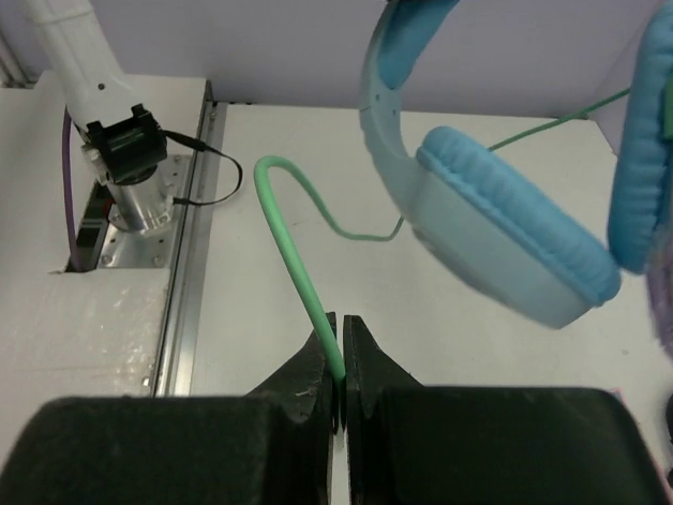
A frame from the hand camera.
How far is the metal rail at (189, 262) from where the picture was taken (cm)? A rough figure will do. Tell me briefly.
Answer:
The camera is 55 cm from the metal rail at (189, 262).
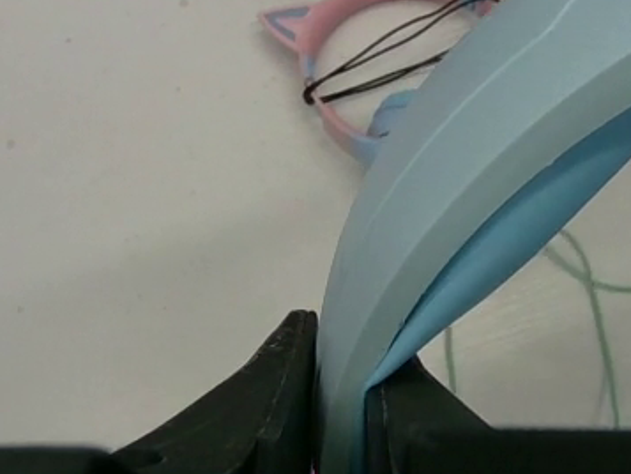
How far is the light blue headband at (594, 48) from where the picture was taken (cm)? A rough figure will do. Tell me briefly.
Answer:
The camera is 8 cm from the light blue headband at (594, 48).
